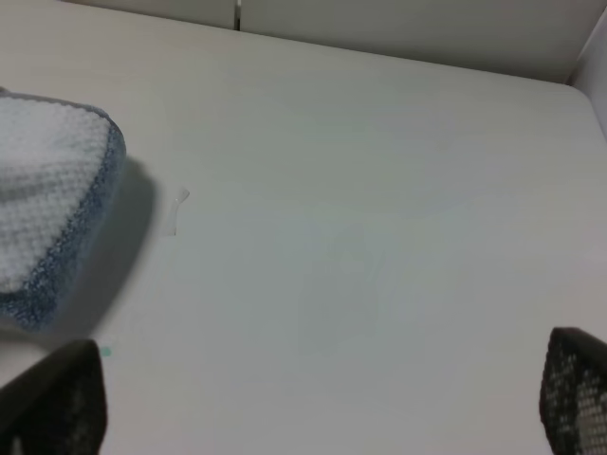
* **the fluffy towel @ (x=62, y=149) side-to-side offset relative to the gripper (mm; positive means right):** -162
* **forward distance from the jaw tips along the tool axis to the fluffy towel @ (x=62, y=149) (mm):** 303
